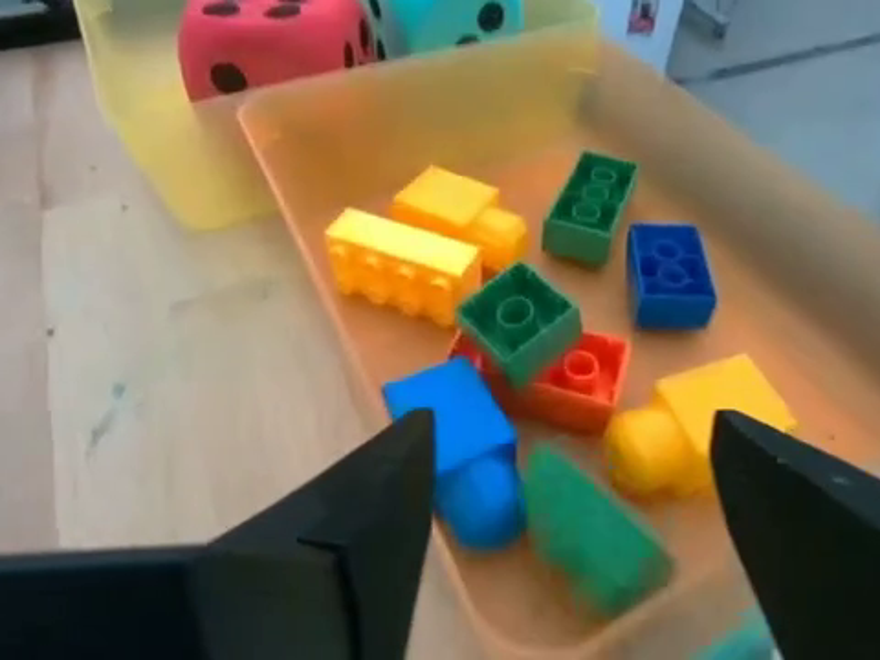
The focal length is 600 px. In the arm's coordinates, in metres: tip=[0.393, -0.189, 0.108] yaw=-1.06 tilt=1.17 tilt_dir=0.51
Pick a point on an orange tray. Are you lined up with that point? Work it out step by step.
Orange tray: pixel (814, 239)
Where the gripper would land if it went straight down: (551, 635)
Offset right in the image ≈ 0.106 m
Offset up in the image ≈ 0.133 m
Image right, in the arm's axes = (cos(yaw), sin(yaw)) = (cos(-1.06), sin(-1.06)) = (0.489, -0.872)
Image up, in the arm's axes = (-sin(yaw), cos(yaw)) = (0.872, 0.489)
Move = offset right × image right + offset up × image up = 0.106 × (0.489, -0.872) + 0.133 × (0.872, 0.489) = (0.168, -0.027) m
Target = tip + move = (0.393, -0.189) + (0.168, -0.027) = (0.561, -0.216) m
Length of the move = √(0.168² + (-0.027)²) = 0.170 m
Lined up (within 0.02 m)? 0.170 ≥ 0.02, so no
